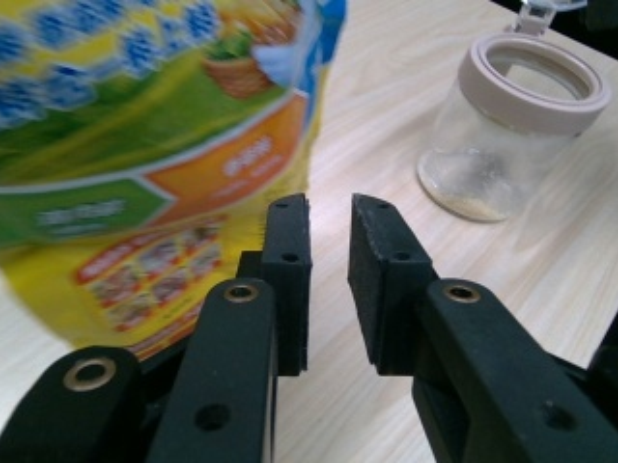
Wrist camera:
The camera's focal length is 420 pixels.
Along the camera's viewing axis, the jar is 0.215 m out.
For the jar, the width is 0.076 m.
